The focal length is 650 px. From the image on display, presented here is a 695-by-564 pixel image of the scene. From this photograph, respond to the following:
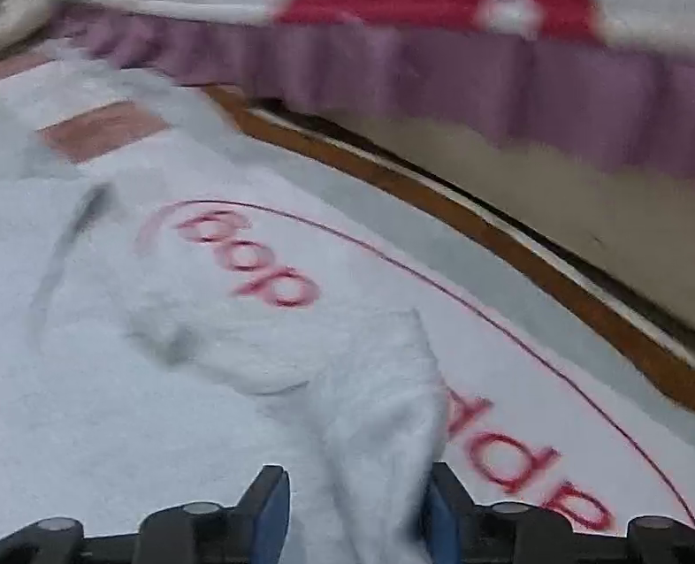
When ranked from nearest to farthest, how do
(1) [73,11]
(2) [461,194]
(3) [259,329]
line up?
(3) [259,329], (2) [461,194], (1) [73,11]

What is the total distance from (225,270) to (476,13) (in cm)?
14.4

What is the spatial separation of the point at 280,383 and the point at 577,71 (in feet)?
0.497

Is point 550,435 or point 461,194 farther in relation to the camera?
point 461,194

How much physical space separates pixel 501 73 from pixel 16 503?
0.755ft

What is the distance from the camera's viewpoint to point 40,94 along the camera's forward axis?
0.426 m

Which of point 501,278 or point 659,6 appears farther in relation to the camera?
point 501,278

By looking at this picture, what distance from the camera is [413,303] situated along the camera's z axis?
24.6 centimetres

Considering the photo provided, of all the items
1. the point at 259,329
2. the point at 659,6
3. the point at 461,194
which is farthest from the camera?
the point at 461,194

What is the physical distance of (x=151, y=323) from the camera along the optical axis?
23.1 centimetres

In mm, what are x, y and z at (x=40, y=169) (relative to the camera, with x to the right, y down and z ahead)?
(-168, -65, 332)

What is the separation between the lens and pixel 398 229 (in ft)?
0.935

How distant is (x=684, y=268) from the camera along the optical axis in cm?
22.3

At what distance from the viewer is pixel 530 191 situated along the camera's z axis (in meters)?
0.271

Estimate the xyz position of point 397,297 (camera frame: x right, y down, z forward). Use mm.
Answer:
(19, 6, 249)

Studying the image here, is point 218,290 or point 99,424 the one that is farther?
point 218,290

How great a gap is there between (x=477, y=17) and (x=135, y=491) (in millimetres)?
213

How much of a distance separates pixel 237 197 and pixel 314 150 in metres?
0.056

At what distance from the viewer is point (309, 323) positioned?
236mm

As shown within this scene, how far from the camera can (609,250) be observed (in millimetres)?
250

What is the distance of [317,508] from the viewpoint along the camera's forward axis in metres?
0.159

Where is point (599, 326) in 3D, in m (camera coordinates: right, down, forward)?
(0.096, 0.016, 0.238)

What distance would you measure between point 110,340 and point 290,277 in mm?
74
